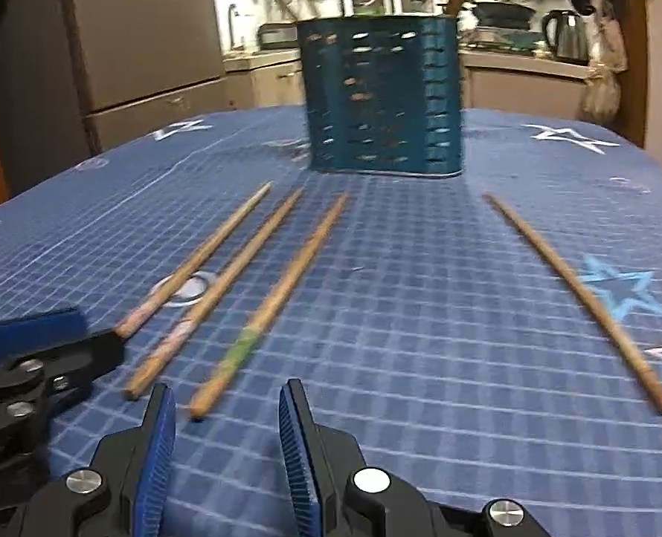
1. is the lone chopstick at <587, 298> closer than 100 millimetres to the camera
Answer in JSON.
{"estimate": false}
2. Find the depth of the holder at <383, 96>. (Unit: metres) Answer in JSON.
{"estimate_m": 0.373}
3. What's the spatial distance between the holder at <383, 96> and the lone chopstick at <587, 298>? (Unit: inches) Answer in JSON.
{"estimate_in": 9.6}
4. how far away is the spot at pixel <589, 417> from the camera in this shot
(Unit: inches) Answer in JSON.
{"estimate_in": 5.7}
